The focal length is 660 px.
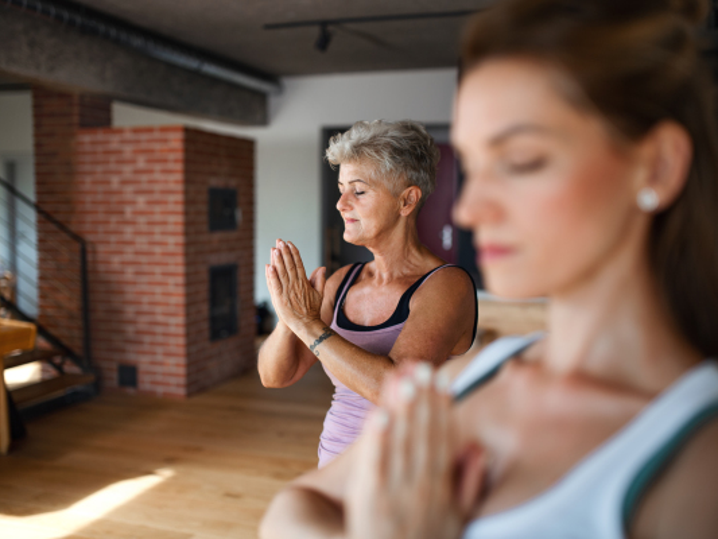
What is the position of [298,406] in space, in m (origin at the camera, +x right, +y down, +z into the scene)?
(-0.46, 1.03, 4.96)

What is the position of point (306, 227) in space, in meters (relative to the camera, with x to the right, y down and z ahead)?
(-0.62, -0.50, 7.74)

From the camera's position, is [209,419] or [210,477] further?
[209,419]

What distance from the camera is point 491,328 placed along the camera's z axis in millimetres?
5456

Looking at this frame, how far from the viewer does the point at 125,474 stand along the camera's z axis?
142 inches

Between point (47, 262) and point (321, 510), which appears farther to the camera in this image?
point (47, 262)

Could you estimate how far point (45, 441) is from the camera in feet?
13.5

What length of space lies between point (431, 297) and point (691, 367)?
3.06ft

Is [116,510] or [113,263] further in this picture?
[113,263]

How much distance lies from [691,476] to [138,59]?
18.8ft

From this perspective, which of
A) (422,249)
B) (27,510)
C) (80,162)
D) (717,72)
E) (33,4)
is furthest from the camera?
(80,162)

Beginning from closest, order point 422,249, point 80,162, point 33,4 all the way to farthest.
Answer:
point 422,249, point 33,4, point 80,162

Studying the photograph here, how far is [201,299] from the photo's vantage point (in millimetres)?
5388

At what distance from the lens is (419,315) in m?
1.55

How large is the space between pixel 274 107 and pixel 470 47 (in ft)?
24.3

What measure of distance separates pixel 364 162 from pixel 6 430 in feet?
10.7

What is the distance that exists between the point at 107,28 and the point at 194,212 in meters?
1.47

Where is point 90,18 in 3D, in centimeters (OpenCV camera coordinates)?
(-189, -177, 463)

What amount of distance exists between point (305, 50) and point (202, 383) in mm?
3197

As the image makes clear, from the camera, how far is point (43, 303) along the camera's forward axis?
5.55 meters

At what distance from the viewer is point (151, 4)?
4.58 m

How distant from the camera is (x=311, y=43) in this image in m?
5.88

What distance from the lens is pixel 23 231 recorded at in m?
8.28
